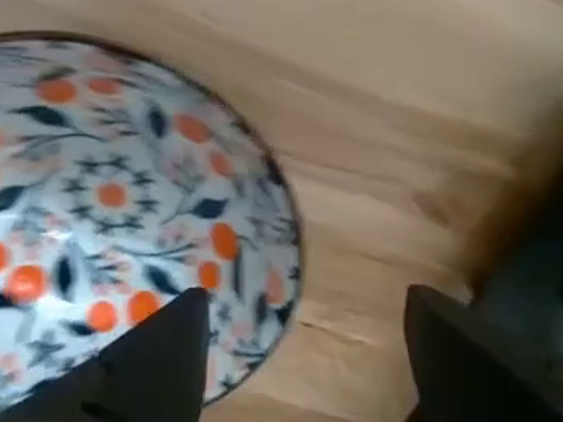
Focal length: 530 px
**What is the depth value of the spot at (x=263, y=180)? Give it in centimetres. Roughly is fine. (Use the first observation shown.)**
19

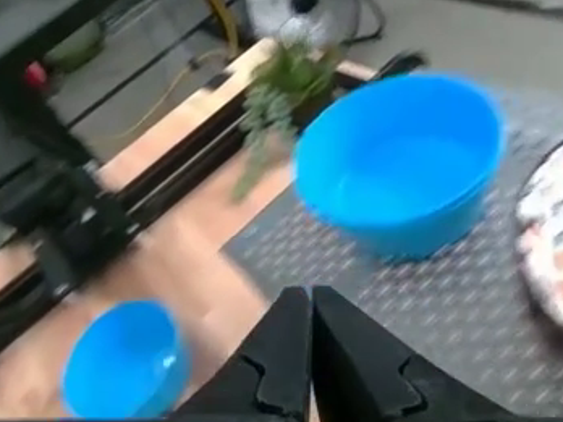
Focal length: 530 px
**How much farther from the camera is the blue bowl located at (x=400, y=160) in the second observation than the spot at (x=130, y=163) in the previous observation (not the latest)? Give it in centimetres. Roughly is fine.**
17

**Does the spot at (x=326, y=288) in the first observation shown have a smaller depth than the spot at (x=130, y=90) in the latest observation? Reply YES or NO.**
YES

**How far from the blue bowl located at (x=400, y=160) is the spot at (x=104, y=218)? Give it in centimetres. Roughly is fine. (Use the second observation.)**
39

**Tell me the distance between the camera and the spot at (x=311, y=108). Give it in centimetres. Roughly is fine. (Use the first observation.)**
18

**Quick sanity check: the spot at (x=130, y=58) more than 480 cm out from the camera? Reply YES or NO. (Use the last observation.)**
NO

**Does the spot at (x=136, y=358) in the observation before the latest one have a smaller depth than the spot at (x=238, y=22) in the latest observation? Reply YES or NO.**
YES

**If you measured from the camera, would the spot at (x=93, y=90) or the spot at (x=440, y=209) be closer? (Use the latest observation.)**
spot at (x=440, y=209)

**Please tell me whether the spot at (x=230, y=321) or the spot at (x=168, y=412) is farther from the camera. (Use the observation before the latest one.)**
spot at (x=230, y=321)

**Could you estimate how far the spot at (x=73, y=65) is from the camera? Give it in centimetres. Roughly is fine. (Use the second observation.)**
339

